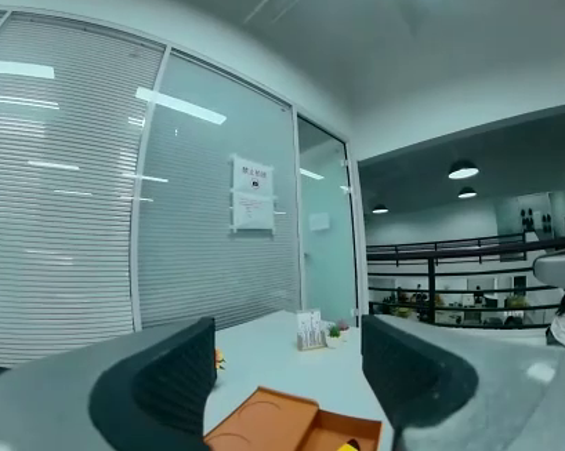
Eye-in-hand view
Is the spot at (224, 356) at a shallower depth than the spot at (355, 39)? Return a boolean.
true
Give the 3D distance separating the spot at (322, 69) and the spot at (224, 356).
8.9 feet
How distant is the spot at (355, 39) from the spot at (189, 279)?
9.3 feet
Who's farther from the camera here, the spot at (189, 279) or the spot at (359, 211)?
the spot at (359, 211)
